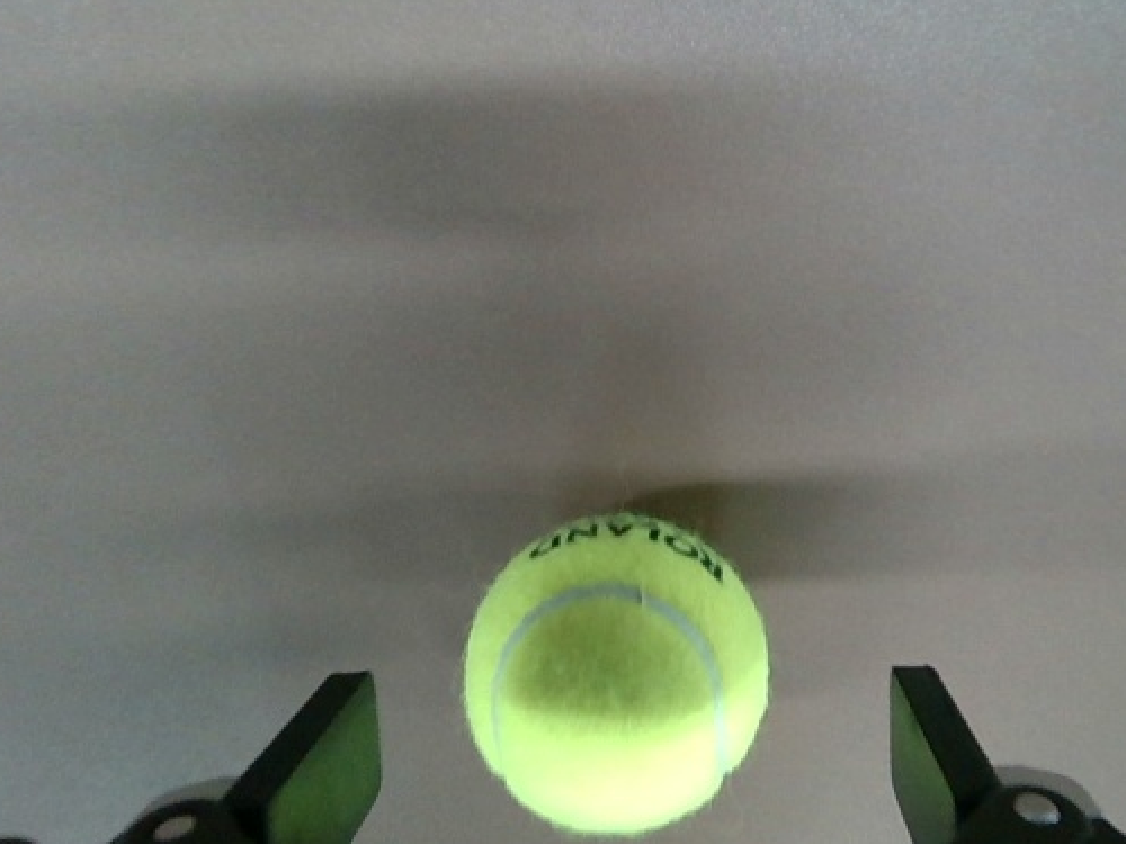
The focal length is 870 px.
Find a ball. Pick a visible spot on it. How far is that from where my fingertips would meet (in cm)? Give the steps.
Where the fingertips would meet: pixel (634, 685), depth ~ 16.4 cm
Ball: pixel (615, 669), depth ~ 16.8 cm
Ahead = object depth - fingertip depth = 16.8 - 16.4 = 0.4 cm
Right of the fingertips ~ -0.4 cm
Down from the fingertips ~ -0.1 cm
Distance = sqrt(ahead**2 + right**2 + down**2) = sqrt(0.4**2 + (-0.4)**2 + (-0.1)**2) = 0.6 cm
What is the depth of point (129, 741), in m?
0.247
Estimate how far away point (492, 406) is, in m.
0.208
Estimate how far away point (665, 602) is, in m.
0.177
